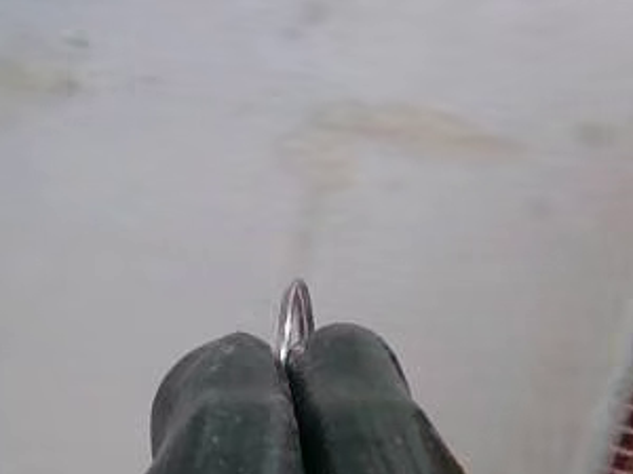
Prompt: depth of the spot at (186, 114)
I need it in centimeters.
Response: 54.1

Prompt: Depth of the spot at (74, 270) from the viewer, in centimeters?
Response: 54.7

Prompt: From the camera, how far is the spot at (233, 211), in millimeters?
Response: 569

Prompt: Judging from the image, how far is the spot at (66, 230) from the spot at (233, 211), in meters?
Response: 0.110

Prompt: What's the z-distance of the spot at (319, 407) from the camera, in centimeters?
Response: 7.7

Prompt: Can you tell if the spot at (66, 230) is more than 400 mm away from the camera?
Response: yes

